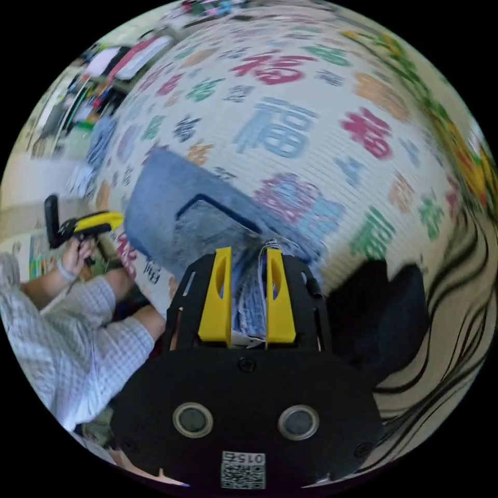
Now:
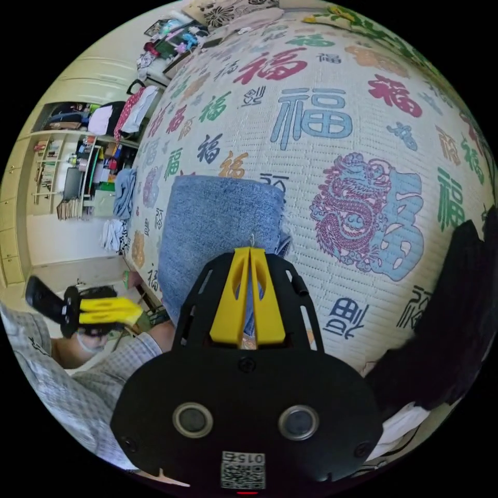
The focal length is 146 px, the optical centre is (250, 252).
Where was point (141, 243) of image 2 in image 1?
[107, 193]
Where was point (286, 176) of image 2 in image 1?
[234, 175]
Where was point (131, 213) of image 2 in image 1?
[102, 162]
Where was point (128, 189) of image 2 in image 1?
[105, 138]
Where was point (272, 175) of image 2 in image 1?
[225, 171]
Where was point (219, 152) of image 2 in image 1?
[192, 135]
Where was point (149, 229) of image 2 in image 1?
[117, 182]
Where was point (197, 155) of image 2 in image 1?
[174, 130]
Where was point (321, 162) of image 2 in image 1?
[264, 173]
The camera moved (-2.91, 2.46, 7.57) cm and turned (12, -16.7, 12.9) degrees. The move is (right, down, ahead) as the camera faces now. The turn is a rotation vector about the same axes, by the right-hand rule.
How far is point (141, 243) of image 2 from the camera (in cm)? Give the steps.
In image 1: (107, 193)
Lens distortion: too large to triangulate
Estimated depth ≈ 46.2 cm
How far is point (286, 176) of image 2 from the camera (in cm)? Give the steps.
In image 1: (234, 175)
Lens distortion: too large to triangulate
Estimated depth ≈ 18.1 cm
